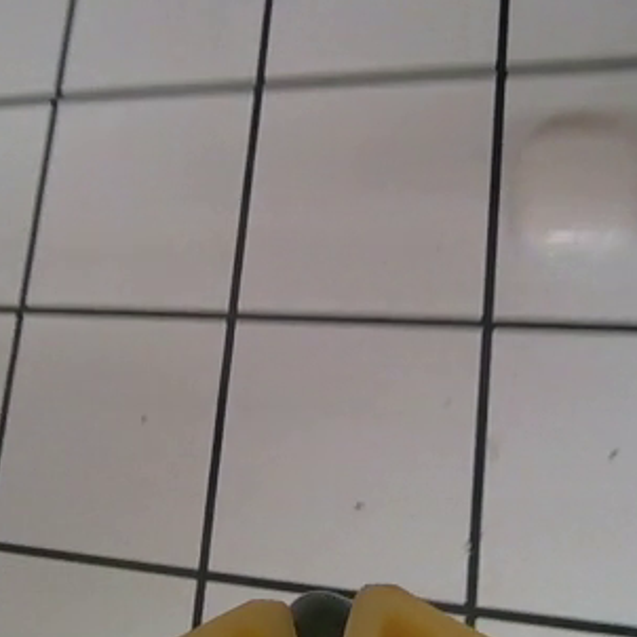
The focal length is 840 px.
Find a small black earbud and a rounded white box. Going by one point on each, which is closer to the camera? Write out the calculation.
Small black earbud: pixel (321, 629), depth ≈ 8.2 cm
Rounded white box: pixel (587, 178), depth ≈ 30.2 cm
Compare the depths: 8.2 < 30.2
Closer to the camera: small black earbud
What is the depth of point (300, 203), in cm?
33.4
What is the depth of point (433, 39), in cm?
33.2
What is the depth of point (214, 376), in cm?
32.9
